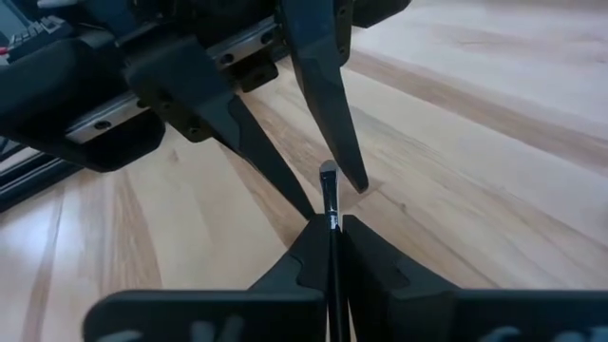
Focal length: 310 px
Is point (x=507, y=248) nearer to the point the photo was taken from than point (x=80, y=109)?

No

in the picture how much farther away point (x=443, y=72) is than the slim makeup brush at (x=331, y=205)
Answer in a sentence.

The distance from the camera to point (x=443, y=72) exceeds that to the slim makeup brush at (x=331, y=205) by 194 mm.

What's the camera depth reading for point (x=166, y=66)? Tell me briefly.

Point (x=166, y=66) sits 107 mm from the camera.

